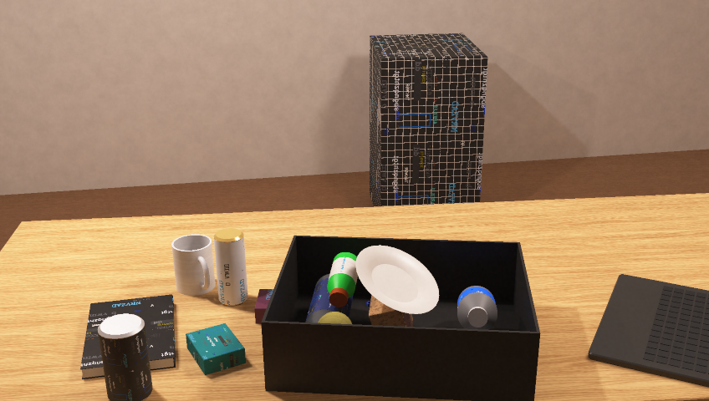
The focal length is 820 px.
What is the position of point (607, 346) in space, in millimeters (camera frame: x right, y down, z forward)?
(408, 235, 1316)

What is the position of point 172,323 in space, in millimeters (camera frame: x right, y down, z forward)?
(-307, 209, 1380)

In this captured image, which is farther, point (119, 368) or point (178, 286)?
point (178, 286)

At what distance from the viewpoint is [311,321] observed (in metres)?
1.298

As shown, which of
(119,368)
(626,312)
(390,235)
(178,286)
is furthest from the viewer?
(390,235)

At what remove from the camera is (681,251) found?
1656 mm

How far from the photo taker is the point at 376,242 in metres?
1.449

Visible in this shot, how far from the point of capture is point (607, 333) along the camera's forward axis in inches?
53.18

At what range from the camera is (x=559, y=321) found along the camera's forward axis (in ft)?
4.632

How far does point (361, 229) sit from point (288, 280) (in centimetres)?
40.6

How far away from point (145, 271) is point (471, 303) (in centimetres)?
67.5

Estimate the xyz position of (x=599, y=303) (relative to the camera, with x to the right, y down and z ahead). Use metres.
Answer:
(0.441, 0.186, 1.466)

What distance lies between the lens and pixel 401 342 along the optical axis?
117.8 cm

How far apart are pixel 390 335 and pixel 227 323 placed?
36.1cm

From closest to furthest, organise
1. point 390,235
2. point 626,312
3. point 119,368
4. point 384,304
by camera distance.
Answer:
point 119,368, point 384,304, point 626,312, point 390,235

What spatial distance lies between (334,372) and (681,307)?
64.3cm

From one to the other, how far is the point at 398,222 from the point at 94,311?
684mm

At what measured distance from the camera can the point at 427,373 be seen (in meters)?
1.195

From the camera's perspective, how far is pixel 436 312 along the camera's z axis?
1.438m

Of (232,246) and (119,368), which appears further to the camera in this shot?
(232,246)

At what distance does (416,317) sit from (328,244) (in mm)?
203

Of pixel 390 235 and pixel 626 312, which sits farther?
pixel 390 235

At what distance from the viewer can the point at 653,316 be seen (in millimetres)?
1401
